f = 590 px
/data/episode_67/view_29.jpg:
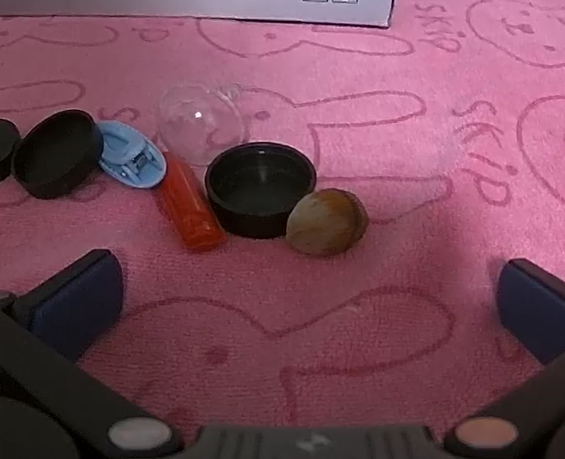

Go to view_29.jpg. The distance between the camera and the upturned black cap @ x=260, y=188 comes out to 0.186 m.
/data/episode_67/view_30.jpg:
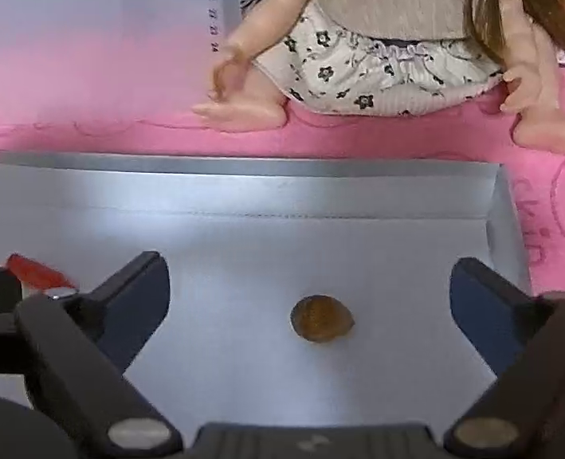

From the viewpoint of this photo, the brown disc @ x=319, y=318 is 0.235 m away.
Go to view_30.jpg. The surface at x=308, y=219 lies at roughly 0.278 m from the camera.
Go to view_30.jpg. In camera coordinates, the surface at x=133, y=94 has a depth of 0.357 m.
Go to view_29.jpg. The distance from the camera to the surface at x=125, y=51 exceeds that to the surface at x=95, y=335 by 0.130 m.
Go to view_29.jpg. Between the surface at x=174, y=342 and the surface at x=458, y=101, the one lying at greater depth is the surface at x=458, y=101.
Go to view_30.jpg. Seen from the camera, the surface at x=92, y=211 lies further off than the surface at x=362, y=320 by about 0.056 m.
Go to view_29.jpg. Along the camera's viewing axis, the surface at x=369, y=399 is 0.140 m out.
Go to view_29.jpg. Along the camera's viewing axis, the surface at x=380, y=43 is 0.266 m out.
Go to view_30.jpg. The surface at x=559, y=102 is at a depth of 0.288 m.
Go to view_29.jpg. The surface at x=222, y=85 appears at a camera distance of 0.238 m.
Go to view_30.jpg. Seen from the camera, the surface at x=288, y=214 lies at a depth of 0.280 m.
